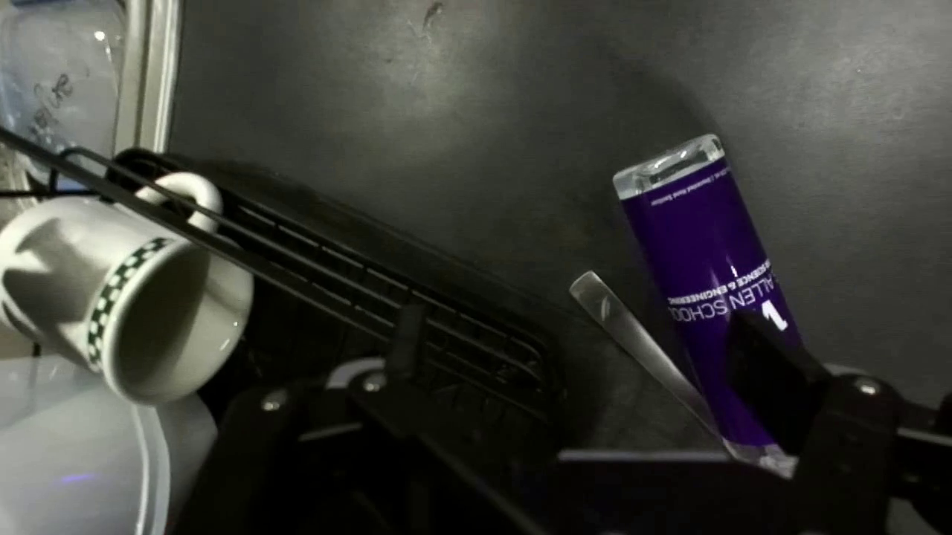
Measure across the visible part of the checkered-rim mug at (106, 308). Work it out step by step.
Physical span ~ 6.8 cm
Edge pixels: (79, 362), (152, 222)
Apparent span = sqrt((152 - 79)**2 + (362 - 222)**2) = 158 px
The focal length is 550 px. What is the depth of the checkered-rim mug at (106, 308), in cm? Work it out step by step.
Distance from the camera = focal length * physical span / apparent span = 550 * 6.8 / 158 = 23.7 cm
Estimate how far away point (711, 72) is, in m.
0.256
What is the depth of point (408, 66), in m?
0.298
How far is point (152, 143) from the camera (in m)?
0.359
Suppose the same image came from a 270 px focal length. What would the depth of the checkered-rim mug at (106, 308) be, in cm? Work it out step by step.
Distance from the camera = focal length * physical span / apparent span = 270 * 6.8 / 158 = 11.6 cm
